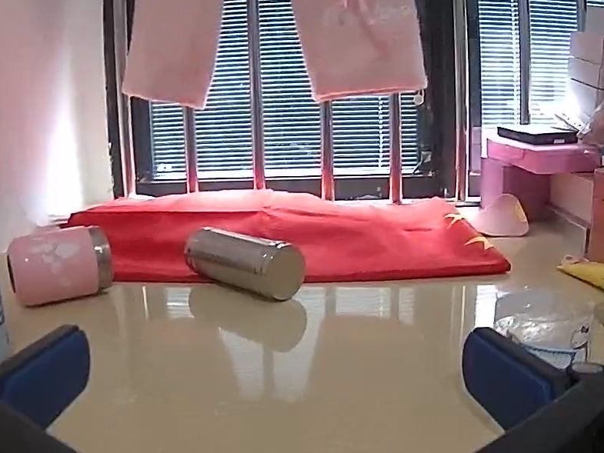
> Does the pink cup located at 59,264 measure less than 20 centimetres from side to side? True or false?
True
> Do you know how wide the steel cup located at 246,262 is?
About 6.4 centimetres
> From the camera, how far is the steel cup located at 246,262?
About 64.0 centimetres
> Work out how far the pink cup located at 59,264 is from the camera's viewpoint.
About 61.0 centimetres
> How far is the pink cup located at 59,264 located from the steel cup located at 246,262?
About 21.4 centimetres
